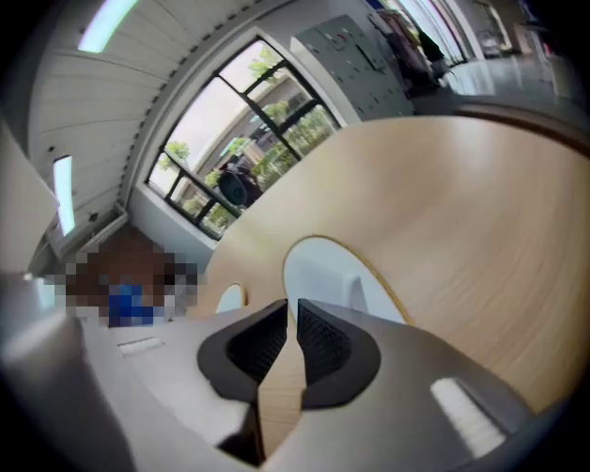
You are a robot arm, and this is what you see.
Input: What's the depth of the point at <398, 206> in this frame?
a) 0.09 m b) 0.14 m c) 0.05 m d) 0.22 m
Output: b
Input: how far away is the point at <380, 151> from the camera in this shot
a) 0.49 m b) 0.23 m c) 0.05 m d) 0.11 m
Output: b
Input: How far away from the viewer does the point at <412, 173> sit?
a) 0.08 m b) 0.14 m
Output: b
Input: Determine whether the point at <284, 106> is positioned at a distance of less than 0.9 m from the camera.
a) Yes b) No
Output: b
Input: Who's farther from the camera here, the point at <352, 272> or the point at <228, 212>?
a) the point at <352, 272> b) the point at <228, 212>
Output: b
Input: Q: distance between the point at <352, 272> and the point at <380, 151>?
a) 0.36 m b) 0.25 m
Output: b
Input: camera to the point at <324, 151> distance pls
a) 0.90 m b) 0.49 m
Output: b
